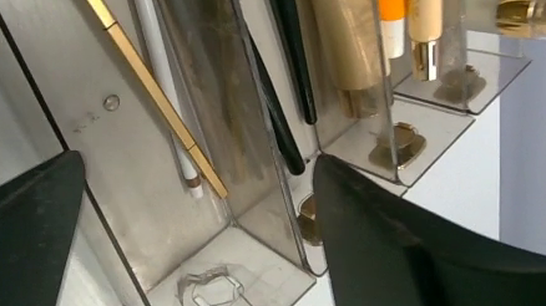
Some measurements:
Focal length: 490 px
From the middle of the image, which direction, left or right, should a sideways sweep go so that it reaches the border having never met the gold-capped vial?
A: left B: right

A

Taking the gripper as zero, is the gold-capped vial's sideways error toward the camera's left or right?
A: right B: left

A

